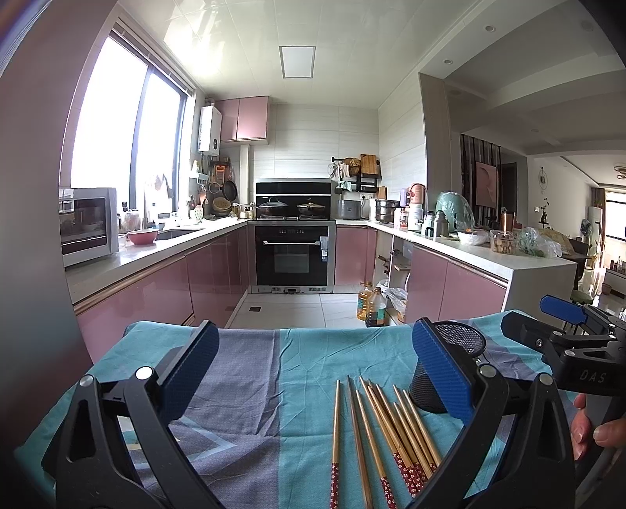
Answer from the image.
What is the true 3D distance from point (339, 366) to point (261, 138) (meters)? 2.57 m
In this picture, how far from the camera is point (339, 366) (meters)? 0.34 m
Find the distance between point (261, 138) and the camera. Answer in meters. 2.39 m
